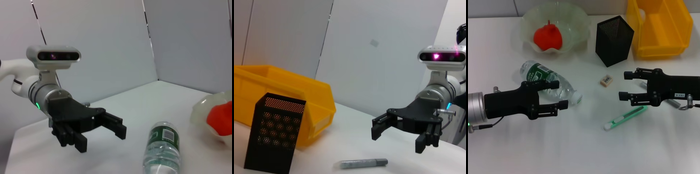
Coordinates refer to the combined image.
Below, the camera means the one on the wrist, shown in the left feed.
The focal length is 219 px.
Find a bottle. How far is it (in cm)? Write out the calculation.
Position in the image: (163, 148)
Opposite edges: (146, 147), (179, 147)
Apparent size = 179 − 146 = 33 px
True size ≈ 5.6 cm
Distance from the camera = focal length × true size ÷ apparent size = 219 × 5.6 ÷ 33 = 37.2 cm
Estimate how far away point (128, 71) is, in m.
0.91
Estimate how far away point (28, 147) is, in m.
0.63
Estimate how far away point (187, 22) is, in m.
0.68
